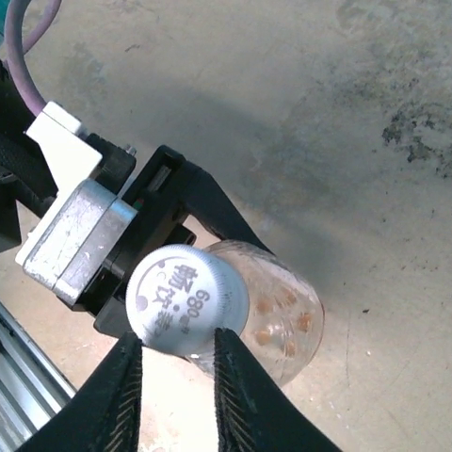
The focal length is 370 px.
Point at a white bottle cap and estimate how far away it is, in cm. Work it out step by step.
Position in the image: (186, 301)
Edges: (128, 283), (245, 322)
Span in pixels = sqrt((245 - 128)^2 + (322 - 283)^2) = 123 px
Actual span ≈ 3.4 cm
Depth = focal length * actual span / span in pixels = 370 * 3.4 / 123 = 10.2 cm
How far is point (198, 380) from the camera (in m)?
0.35
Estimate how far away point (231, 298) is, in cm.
9.8
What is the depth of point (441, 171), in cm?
30.7
